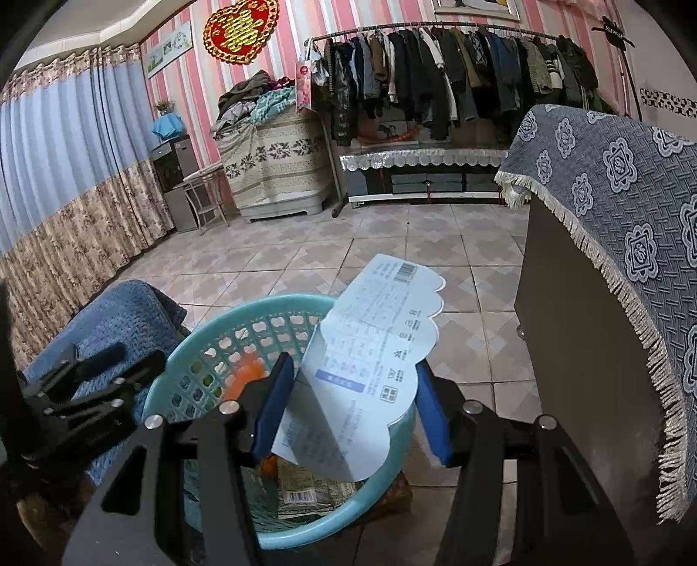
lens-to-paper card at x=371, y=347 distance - 12 centimetres
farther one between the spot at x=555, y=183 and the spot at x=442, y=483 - the spot at x=442, y=483
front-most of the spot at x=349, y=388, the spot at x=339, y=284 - the spot at x=349, y=388
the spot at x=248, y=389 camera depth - 9 centimetres
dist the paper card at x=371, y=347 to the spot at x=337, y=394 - 3 centimetres
